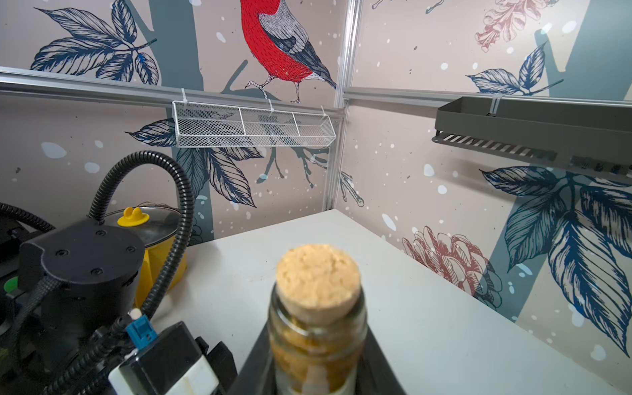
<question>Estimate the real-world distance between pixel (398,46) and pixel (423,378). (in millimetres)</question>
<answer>740 millimetres</answer>
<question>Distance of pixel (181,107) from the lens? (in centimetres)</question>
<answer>50 centimetres</answer>
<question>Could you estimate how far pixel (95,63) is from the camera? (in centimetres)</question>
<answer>44 centimetres</answer>
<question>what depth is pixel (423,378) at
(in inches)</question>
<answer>15 inches</answer>
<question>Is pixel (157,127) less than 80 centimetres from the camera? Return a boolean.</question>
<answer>true</answer>
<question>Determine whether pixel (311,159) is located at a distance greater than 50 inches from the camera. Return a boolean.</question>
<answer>false</answer>
